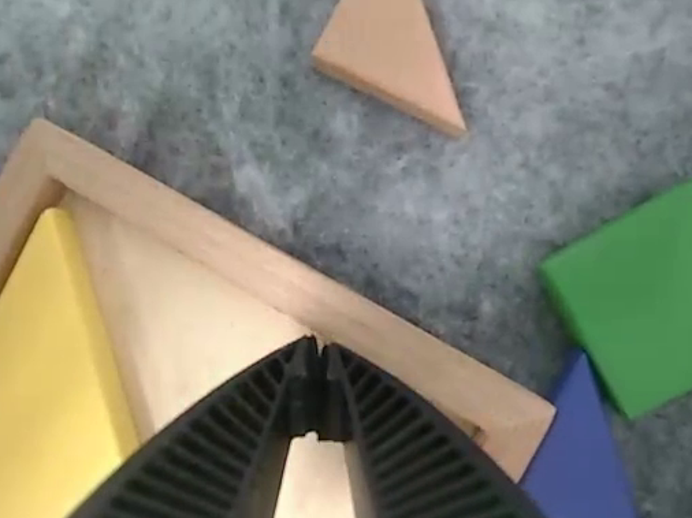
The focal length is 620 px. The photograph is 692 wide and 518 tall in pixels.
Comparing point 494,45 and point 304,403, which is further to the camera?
point 494,45

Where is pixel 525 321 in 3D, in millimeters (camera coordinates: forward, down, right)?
(131, 13, 38)

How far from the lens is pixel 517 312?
0.431 feet

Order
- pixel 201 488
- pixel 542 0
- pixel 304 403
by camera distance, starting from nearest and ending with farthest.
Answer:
pixel 201 488, pixel 304 403, pixel 542 0

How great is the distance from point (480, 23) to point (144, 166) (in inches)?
3.11

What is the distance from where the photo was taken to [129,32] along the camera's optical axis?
0.138 meters

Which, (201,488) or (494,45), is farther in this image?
(494,45)

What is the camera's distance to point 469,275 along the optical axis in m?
0.132

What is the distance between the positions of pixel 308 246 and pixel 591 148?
63 mm

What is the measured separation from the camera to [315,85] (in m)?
0.134

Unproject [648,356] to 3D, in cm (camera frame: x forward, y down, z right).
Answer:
(12.4, 1.9, 6.0)

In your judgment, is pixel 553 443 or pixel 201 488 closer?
pixel 201 488

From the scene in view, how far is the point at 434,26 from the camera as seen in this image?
13.2 centimetres

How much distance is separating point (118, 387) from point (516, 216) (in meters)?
0.094

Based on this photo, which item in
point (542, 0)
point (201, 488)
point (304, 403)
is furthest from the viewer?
point (542, 0)

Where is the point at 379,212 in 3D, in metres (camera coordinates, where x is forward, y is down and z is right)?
(0.133, -0.010, 0.007)

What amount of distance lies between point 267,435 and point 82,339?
0.193 ft

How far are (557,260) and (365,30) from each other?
6.0cm

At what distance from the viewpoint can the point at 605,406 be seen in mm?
130

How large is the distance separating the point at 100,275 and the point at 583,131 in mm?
109

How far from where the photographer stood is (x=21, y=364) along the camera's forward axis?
136 mm

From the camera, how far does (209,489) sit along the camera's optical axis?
0.284 feet

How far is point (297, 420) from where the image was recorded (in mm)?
111
